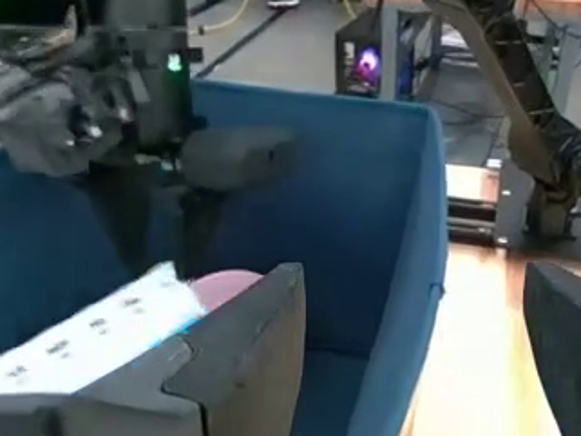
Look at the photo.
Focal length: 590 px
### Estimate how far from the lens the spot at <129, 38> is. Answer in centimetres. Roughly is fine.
33

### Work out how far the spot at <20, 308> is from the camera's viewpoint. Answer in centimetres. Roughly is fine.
42

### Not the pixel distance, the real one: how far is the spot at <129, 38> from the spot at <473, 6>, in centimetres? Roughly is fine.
25

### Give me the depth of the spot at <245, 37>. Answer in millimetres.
4005

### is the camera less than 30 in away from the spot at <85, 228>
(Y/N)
Y.

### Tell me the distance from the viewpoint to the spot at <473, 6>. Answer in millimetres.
424

